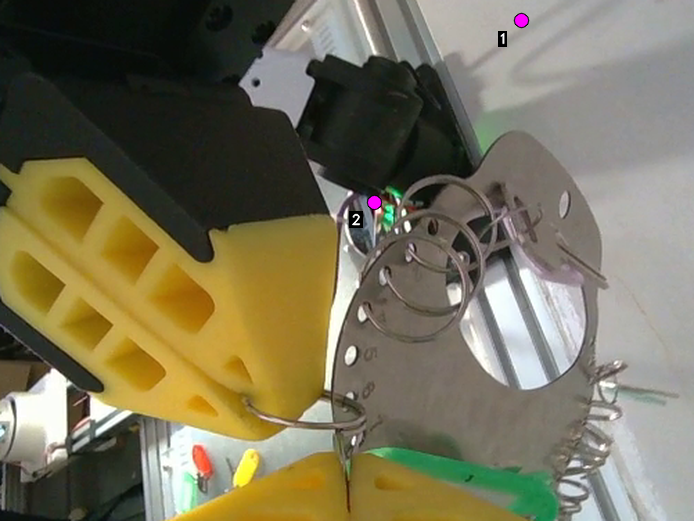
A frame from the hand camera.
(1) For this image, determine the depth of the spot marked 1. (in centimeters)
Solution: About 43.8 centimetres.
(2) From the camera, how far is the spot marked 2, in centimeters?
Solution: About 48.7 centimetres.
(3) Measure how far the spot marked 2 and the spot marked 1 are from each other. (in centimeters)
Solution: About 18.7 centimetres.
